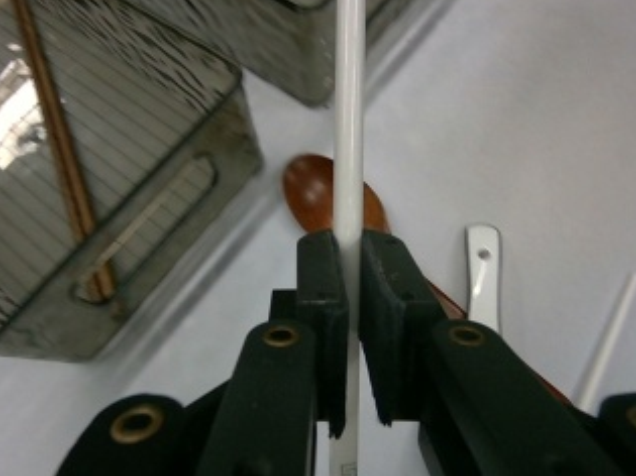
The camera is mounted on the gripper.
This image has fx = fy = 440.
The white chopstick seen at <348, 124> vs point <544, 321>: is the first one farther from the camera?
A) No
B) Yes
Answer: A
